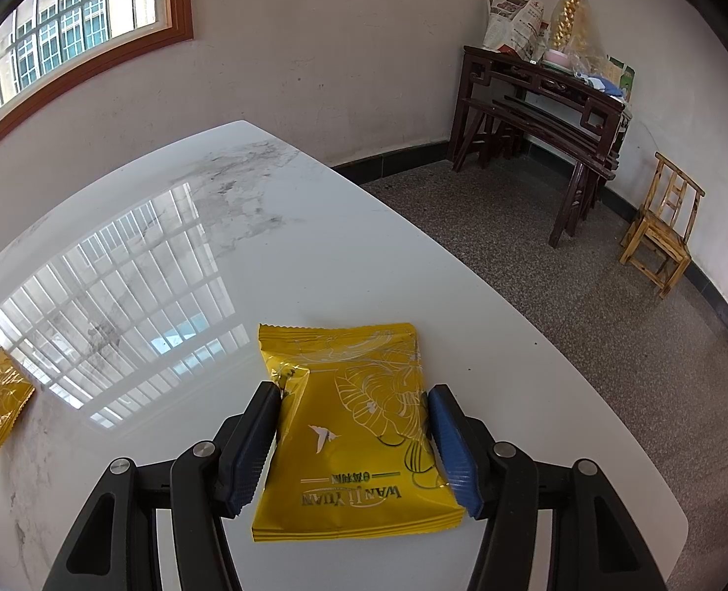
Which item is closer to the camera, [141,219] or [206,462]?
[206,462]

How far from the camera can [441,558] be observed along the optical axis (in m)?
0.076

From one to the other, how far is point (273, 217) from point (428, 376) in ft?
0.497

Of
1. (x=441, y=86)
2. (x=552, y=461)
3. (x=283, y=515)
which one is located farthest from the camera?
(x=441, y=86)

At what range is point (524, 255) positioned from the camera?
120.0 centimetres

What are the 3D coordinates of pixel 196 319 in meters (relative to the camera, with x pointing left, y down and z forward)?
(0.089, 0.012, 0.144)

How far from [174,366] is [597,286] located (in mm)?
1542

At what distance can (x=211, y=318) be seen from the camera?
145mm

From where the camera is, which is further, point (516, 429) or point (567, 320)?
point (567, 320)

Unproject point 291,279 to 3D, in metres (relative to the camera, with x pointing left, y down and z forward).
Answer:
(0.040, -0.009, 0.165)

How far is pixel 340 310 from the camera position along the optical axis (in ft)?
0.496

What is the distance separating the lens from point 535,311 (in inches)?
39.07

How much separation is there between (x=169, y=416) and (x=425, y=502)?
111 mm

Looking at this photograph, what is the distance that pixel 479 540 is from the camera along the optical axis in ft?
0.263

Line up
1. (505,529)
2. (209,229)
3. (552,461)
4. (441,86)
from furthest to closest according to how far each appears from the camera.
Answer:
(441,86) > (209,229) > (552,461) > (505,529)

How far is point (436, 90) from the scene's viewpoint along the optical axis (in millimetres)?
1363

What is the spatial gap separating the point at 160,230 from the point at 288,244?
0.390 feet

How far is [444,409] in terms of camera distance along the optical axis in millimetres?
88

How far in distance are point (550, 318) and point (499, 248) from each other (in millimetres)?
388

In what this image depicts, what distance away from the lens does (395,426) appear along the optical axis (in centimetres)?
8.7

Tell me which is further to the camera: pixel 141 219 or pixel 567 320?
pixel 567 320

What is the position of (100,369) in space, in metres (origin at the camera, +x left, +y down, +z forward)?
(0.145, 0.039, 0.117)

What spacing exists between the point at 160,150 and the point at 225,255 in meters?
0.331
